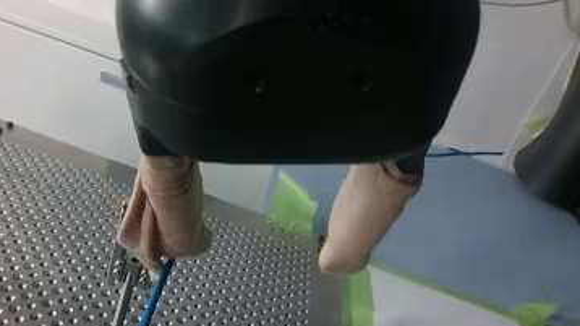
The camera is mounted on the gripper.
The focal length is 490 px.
Depth estimate for the green tape at (292, 210), please. No need to be exact. Say it as you would aloud.
seven hundred ninety-one millimetres
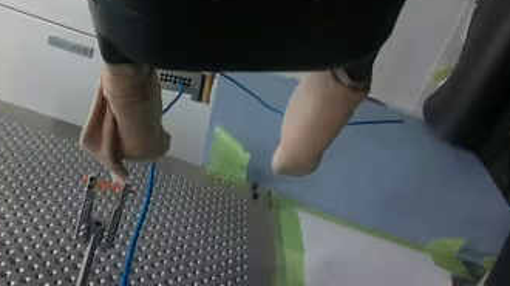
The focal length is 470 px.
Depth estimate for the green tape at (231, 156), please. No need to be exact. Say it as you would aloud.
eight hundred thirty-seven millimetres
